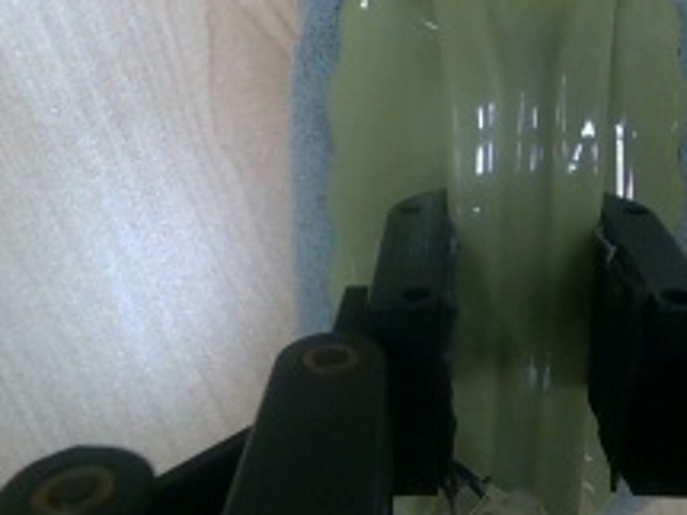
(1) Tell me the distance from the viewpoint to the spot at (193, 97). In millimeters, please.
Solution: approx. 161 millimeters
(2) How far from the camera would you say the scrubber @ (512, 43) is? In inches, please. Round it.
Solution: approx. 3 inches
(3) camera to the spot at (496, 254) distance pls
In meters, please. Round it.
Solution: approx. 0.09 meters
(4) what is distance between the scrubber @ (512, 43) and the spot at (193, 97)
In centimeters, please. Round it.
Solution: approx. 9 centimeters
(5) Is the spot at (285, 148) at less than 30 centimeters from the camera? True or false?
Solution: true
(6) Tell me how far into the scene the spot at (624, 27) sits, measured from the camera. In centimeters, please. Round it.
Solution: approx. 9 centimeters
